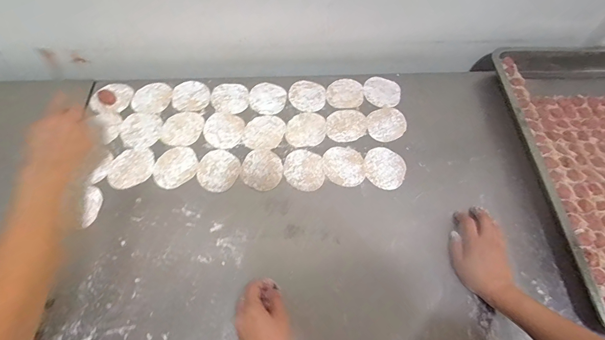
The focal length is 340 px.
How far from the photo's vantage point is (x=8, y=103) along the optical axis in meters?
0.728

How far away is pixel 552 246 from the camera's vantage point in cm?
58.0

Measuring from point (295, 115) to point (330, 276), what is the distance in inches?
13.19

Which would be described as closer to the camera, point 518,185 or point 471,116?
point 518,185

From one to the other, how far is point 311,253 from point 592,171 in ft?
1.717

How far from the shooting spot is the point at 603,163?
613 millimetres

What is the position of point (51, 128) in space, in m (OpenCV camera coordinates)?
(-0.352, -0.059, 0.480)

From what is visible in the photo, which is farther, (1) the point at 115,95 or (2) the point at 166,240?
(1) the point at 115,95

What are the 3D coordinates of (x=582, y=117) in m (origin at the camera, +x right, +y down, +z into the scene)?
(0.553, -0.103, 0.666)

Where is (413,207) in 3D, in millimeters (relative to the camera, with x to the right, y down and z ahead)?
(201, 67, 616)

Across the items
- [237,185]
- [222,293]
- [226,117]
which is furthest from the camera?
[226,117]

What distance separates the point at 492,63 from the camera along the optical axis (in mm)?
743

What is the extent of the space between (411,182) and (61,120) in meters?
0.580

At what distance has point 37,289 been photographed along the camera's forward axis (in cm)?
40.5

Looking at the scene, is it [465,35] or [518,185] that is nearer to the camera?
[518,185]

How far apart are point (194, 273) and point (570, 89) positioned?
0.889m

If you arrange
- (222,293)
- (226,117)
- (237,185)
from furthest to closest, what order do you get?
(226,117), (237,185), (222,293)

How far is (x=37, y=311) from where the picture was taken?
1.306 ft

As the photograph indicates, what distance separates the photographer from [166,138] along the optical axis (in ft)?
2.235

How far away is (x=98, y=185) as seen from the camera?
2.047 ft

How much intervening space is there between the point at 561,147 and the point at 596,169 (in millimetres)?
65

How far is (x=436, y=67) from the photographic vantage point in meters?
0.834

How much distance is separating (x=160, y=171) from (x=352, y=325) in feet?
1.429
